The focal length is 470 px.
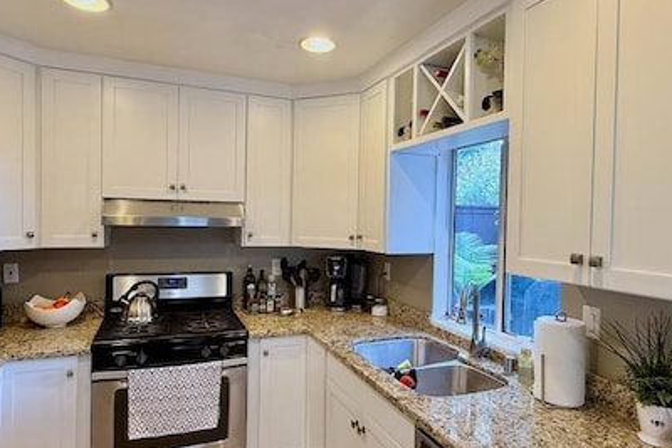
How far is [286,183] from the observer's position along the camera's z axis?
3.07m

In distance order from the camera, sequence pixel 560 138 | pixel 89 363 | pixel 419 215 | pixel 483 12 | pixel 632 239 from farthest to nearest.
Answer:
1. pixel 419 215
2. pixel 89 363
3. pixel 483 12
4. pixel 560 138
5. pixel 632 239

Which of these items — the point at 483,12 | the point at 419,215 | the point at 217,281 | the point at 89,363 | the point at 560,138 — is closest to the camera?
the point at 560,138

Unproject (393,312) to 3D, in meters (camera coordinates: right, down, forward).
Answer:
(0.38, 0.58, 2.95)

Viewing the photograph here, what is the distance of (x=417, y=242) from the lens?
8.60 feet

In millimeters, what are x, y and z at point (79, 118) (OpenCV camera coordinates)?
(-1380, -554, 2630)

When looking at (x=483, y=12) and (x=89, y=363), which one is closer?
(x=483, y=12)

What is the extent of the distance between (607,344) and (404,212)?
1.25 metres

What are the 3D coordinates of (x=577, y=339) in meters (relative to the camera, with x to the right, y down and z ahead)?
(0.81, 0.39, 1.52)

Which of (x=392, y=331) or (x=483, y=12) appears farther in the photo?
(x=392, y=331)

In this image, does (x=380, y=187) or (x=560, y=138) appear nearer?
(x=560, y=138)

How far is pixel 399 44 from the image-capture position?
241cm

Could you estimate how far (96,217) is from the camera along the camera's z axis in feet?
8.69

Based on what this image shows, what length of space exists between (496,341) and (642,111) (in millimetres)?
1241

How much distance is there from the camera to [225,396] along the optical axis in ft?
8.02

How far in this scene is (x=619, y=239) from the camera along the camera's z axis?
125cm

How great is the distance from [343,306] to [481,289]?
1.13 meters

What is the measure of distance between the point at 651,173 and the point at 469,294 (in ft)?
4.20

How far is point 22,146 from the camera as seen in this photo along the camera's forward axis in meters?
2.44

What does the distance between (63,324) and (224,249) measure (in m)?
1.05

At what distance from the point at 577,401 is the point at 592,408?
0.06 meters

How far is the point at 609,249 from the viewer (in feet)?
4.19

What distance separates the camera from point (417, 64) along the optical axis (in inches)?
91.5
